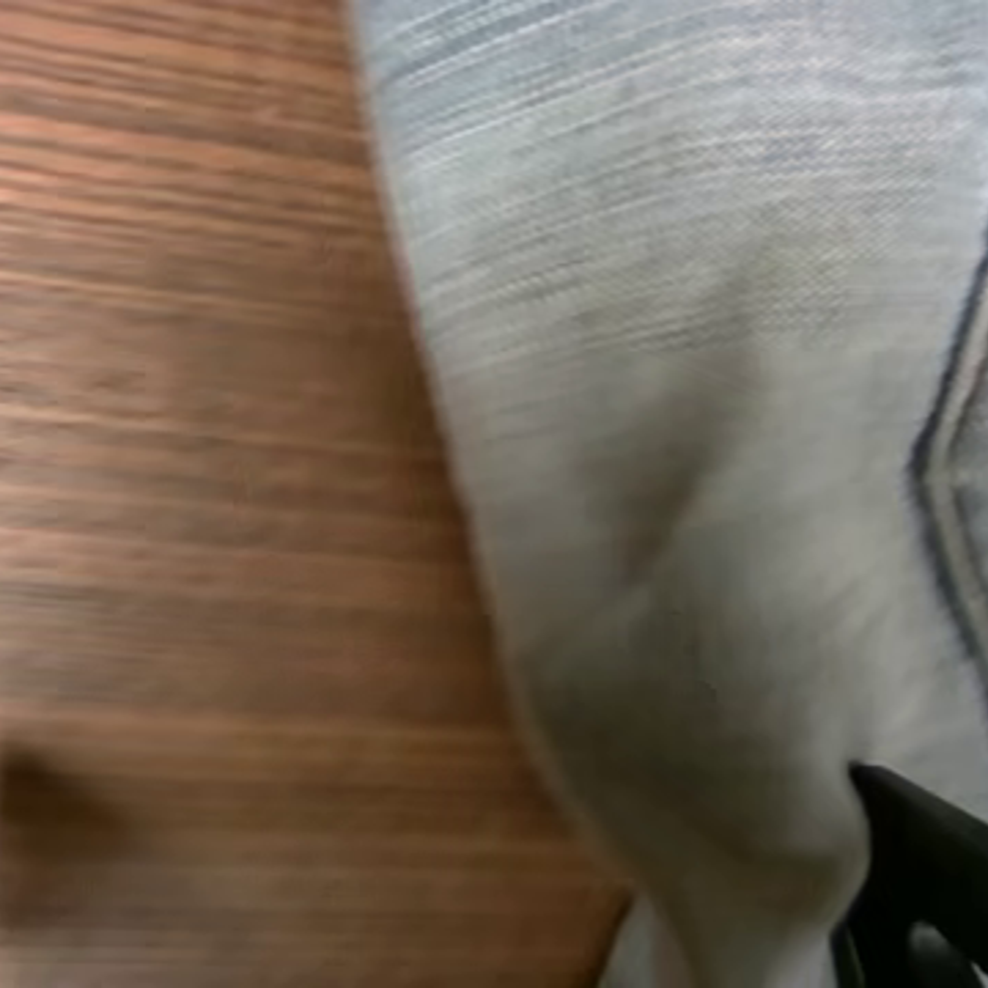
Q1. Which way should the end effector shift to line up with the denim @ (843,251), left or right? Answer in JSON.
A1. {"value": "right"}

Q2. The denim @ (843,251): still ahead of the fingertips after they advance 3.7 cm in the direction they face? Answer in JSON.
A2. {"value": true}

